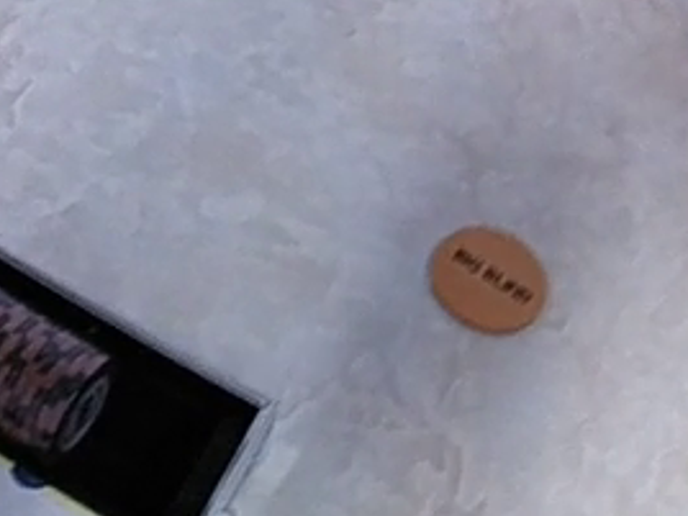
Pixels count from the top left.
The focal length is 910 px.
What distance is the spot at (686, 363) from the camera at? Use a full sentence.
The camera is separated from the spot at (686, 363) by 354 mm.
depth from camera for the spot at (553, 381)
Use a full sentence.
The depth of the spot at (553, 381) is 338 mm.
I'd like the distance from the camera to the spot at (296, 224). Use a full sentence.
The camera is separated from the spot at (296, 224) by 356 mm.
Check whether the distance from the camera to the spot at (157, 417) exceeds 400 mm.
No.
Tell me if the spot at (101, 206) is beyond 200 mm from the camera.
Yes.
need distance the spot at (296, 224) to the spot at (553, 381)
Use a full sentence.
distance from the spot at (296, 224) to the spot at (553, 381) is roughly 117 mm
